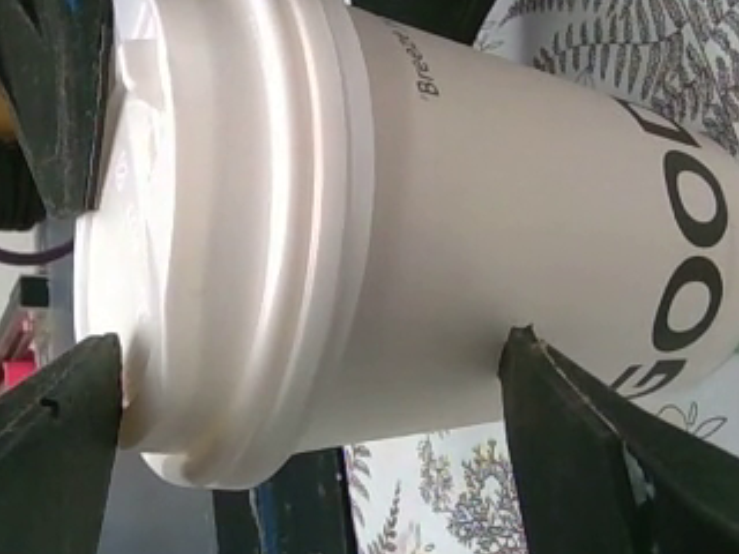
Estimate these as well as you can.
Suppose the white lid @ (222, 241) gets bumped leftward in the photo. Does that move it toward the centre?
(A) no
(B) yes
(A)
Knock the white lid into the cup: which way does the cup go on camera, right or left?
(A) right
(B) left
(A)
